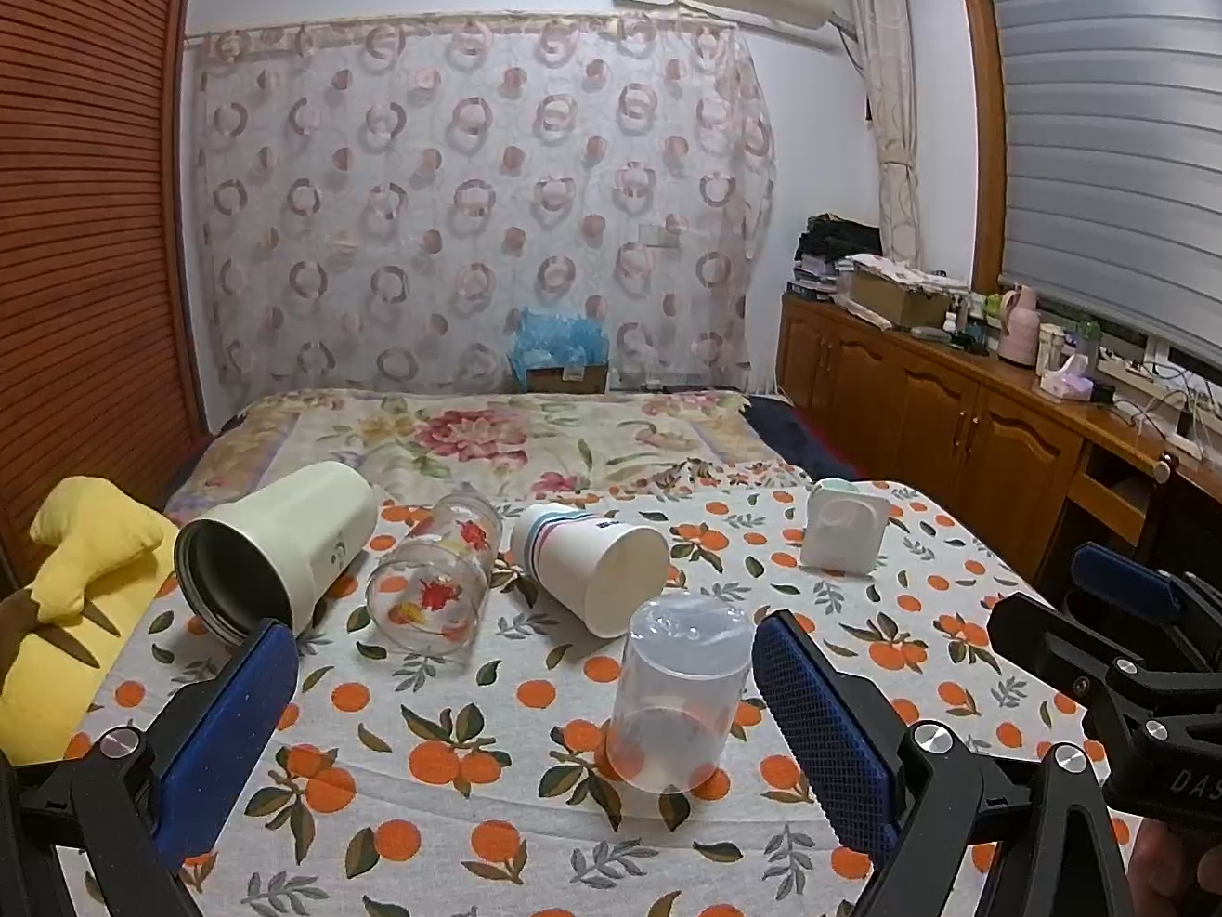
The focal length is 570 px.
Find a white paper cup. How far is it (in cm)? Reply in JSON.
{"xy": [602, 568], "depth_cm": 30.6}
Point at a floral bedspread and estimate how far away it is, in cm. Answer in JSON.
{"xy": [519, 446], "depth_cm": 127.8}
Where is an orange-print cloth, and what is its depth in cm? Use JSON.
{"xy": [432, 853], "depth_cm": 20.0}
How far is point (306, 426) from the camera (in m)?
1.29
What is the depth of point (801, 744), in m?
0.09
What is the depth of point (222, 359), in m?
2.11
